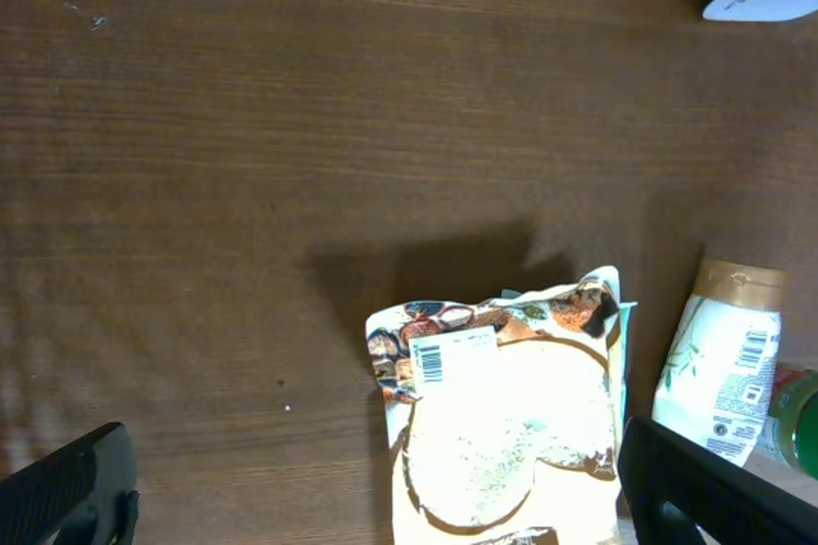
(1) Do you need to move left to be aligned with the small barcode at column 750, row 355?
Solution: nope
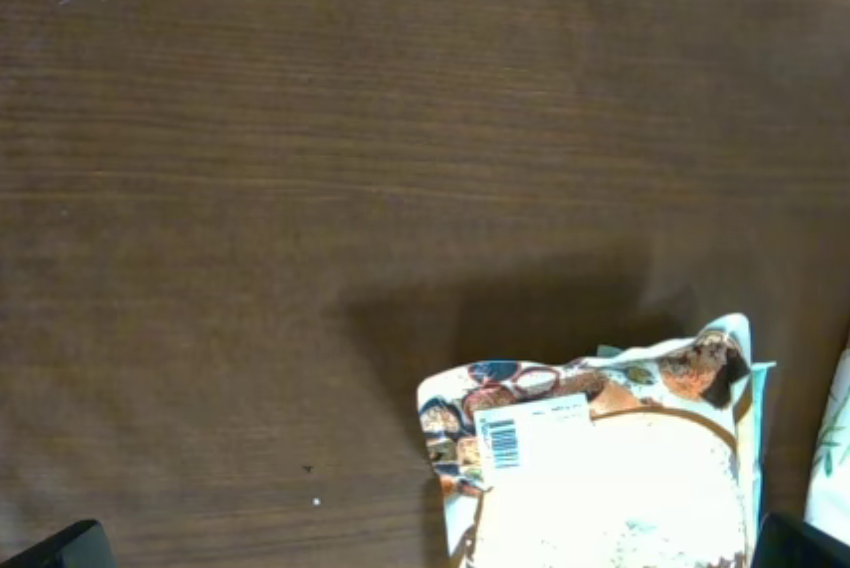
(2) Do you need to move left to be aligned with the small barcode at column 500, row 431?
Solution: nope
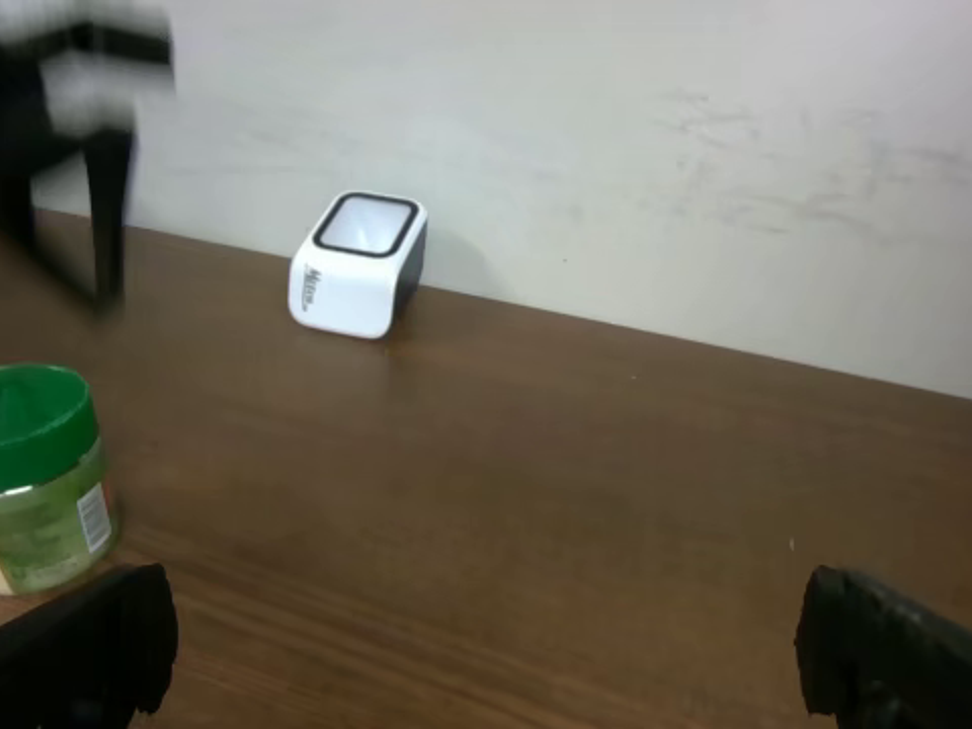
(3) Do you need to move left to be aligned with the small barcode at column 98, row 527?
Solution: yep
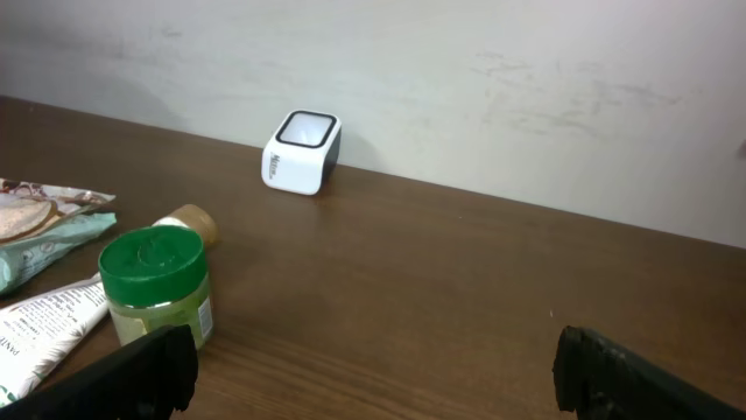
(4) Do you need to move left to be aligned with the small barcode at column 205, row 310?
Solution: yep
